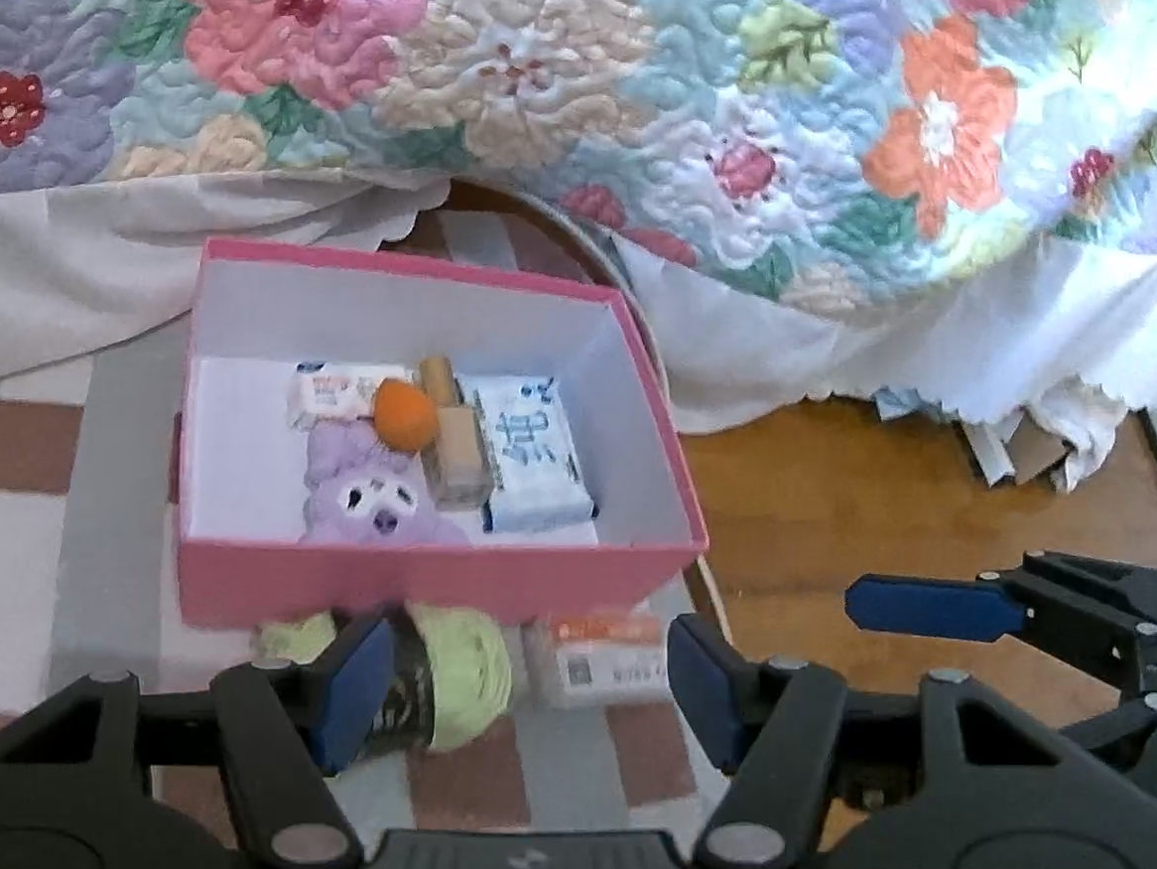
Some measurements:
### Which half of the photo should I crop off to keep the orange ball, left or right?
Right

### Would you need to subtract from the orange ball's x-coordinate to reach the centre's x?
No

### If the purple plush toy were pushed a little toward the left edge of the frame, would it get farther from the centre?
Yes

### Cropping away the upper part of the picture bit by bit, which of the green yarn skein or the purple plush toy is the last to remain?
The green yarn skein

